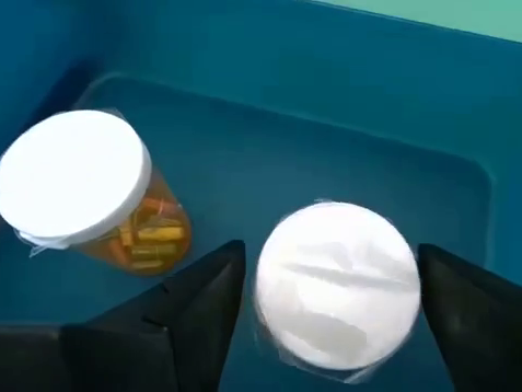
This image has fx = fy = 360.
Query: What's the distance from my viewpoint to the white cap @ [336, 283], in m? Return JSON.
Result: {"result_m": 0.090}
